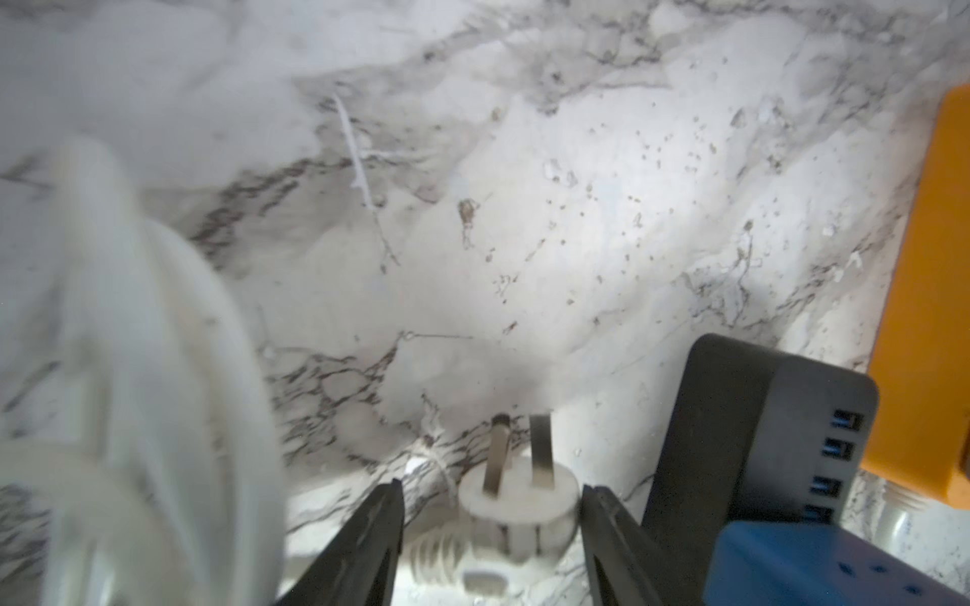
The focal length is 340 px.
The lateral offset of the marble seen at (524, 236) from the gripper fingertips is 1.2 centimeters to the right.
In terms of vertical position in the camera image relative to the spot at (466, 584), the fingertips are further up.
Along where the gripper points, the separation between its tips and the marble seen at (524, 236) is 4.9 centimeters.
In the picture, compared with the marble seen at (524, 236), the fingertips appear lower.
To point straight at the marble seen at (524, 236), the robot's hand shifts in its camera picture up.
